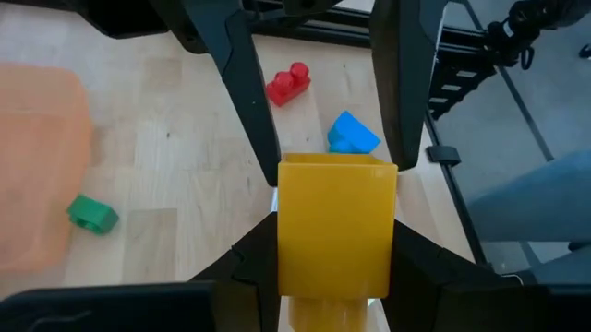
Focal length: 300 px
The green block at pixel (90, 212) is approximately 2.8cm in width.
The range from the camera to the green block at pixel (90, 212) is 27.0cm.
